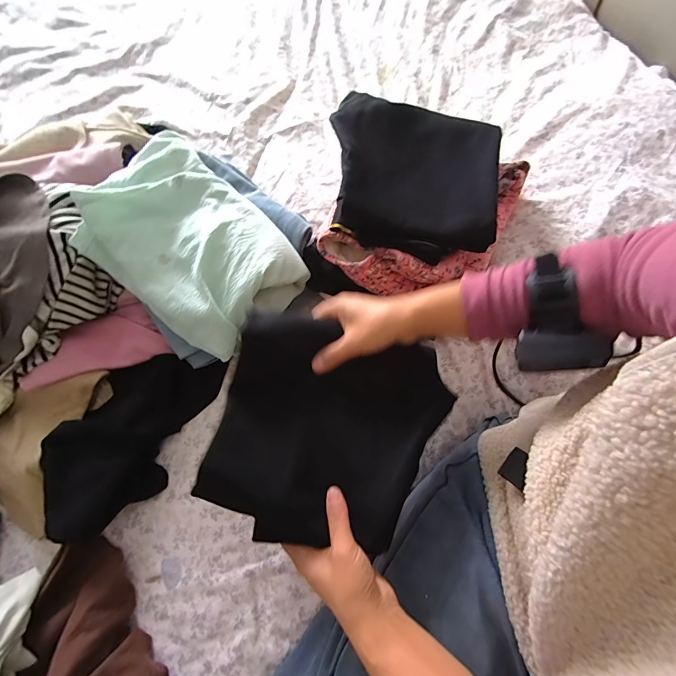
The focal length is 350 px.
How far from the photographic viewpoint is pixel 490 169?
462mm

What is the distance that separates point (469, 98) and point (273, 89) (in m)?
0.385

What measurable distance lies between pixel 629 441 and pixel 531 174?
52.5cm

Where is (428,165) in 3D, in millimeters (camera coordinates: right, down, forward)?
(118, -224, 458)

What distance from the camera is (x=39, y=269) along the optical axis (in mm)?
471

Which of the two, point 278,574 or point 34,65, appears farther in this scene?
point 34,65

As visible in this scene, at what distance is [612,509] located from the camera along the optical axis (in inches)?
6.35

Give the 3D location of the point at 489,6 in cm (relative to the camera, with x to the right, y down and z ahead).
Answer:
(28.4, -61.9, 66.4)

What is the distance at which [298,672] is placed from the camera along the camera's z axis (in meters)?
0.382

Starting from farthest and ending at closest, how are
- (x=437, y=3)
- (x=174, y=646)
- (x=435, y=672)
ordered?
1. (x=437, y=3)
2. (x=174, y=646)
3. (x=435, y=672)

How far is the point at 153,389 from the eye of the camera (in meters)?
0.504

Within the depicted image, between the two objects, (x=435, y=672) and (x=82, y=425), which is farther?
(x=82, y=425)

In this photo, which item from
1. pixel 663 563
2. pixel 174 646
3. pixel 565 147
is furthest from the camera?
pixel 565 147

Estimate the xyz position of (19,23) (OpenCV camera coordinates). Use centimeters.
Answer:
(-73.4, -72.5, 82.8)

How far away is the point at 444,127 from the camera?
0.483 m

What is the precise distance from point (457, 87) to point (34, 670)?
3.330 feet

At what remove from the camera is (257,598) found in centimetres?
42.6

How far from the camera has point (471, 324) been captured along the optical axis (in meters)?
0.337

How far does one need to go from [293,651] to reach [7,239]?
617mm

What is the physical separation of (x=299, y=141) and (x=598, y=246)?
57.8 cm

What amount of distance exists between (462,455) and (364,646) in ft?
0.713

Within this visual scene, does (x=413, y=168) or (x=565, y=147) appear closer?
(x=413, y=168)

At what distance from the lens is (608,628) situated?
7.43 inches
